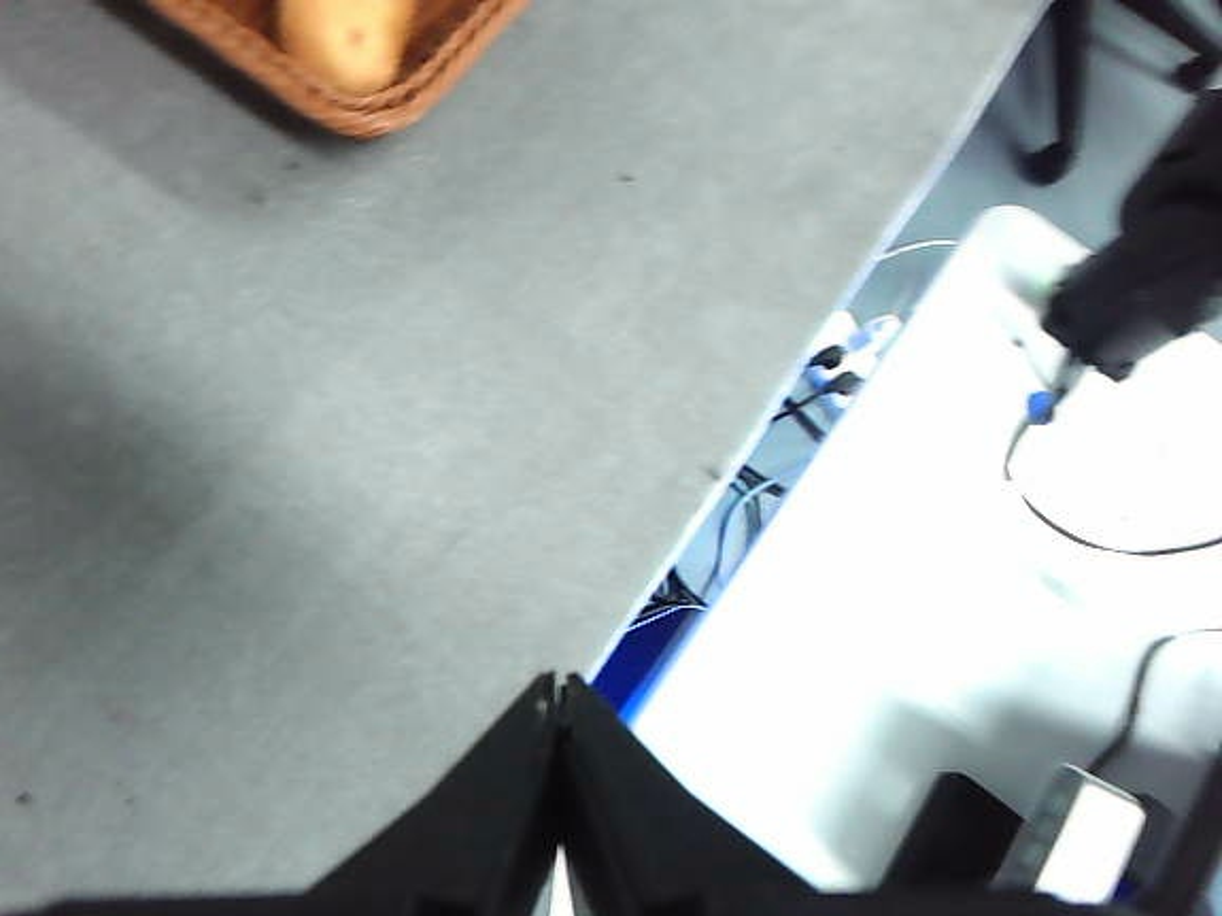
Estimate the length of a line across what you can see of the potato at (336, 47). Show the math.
Actual size ≈ 5.4 cm
Edge pixels: (283, 47), (404, 47)
Size in the image = 404 - 283 = 121 px
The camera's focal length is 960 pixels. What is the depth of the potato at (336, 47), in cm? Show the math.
Depth = focal length · actual size / size in the image = 960 · 5.4 / 121 = 42.8 cm
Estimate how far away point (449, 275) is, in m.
0.464
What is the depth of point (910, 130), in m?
0.543
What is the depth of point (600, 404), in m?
0.460
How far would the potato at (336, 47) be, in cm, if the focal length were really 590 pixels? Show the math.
Depth = focal length · actual size / size in the image = 590 · 5.4 / 121 = 26.3 cm
